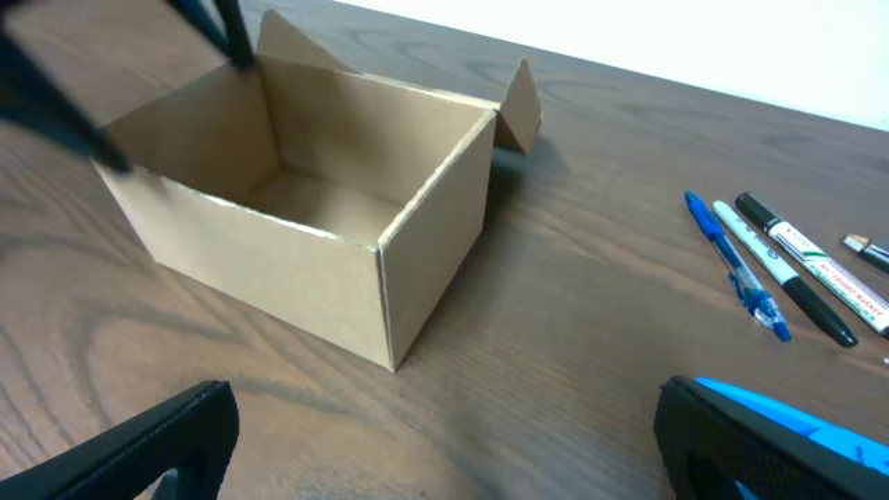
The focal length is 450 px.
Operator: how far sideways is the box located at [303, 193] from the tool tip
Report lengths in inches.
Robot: Close to 4.5 in to the left.
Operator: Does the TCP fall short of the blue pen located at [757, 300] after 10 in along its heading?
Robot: no
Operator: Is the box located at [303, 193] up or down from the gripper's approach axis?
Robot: For pointing at the box located at [303, 193], the required vertical shift in the gripper frame is down.
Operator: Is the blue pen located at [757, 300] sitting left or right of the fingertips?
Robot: My answer: right.
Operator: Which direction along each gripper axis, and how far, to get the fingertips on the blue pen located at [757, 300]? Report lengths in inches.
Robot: Move the gripper 8.0 in to the right, 3.1 in down and 7.0 in forward.
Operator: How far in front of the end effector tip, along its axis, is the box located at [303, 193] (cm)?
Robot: 27.9 cm from the fingertips.
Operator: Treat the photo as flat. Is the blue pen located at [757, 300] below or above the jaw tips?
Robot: The blue pen located at [757, 300] appears above the jaw tips in the photo.
